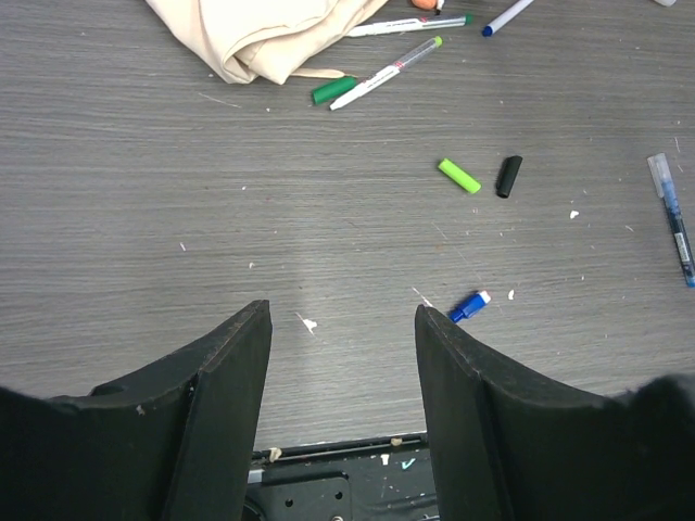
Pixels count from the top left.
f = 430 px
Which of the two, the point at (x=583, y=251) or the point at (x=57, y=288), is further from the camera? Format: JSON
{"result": "point at (x=583, y=251)"}
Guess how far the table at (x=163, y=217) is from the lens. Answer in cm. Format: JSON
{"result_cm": 34.4}
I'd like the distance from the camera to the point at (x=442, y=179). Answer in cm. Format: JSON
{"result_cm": 39.3}
